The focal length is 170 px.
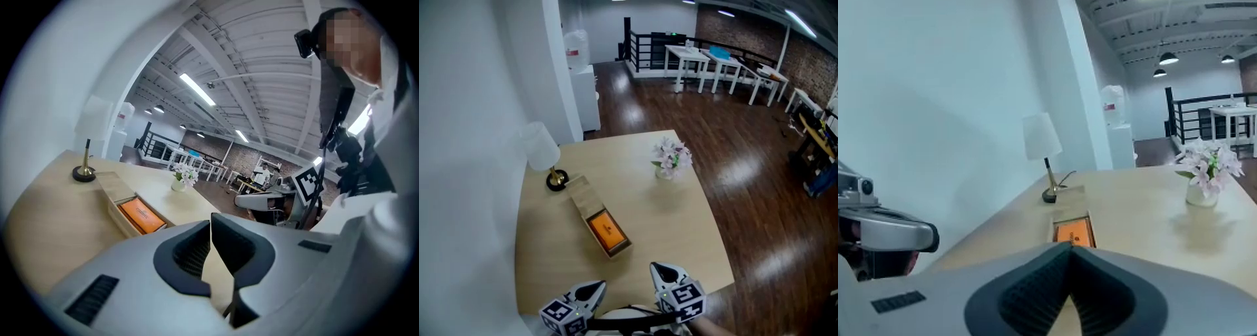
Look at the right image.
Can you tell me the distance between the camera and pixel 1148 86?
4.356 metres

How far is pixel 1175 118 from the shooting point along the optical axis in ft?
10.253

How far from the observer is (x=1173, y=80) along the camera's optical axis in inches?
151.21

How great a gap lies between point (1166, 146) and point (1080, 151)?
9.992 ft

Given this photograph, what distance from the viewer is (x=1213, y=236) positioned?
27.9 centimetres

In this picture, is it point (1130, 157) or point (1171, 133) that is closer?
point (1130, 157)

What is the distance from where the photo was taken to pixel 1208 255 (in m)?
0.248

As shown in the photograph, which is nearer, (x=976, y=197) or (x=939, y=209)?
(x=939, y=209)

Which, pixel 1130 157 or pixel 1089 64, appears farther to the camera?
pixel 1130 157

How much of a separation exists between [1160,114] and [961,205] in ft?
18.502

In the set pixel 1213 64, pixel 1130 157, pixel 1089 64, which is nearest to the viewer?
pixel 1089 64

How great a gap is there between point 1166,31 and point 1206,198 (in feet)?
16.542

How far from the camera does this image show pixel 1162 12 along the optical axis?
2.185m

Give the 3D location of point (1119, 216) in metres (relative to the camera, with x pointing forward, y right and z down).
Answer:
(0.507, 0.231, 0.160)

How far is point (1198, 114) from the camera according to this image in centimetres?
250.5

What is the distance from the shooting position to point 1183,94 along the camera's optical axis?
377.3 centimetres

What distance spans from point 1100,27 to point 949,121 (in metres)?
3.700

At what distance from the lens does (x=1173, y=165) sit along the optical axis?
26.96 inches

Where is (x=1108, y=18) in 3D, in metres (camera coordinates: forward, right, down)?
(2.395, 1.052, -2.856)

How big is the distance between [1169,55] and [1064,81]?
3840 mm

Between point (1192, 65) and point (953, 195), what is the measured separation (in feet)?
20.443

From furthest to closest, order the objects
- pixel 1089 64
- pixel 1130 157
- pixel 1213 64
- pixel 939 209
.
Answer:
pixel 1213 64
pixel 1130 157
pixel 1089 64
pixel 939 209

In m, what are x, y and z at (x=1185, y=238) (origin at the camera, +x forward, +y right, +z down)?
(0.321, 0.337, 0.183)
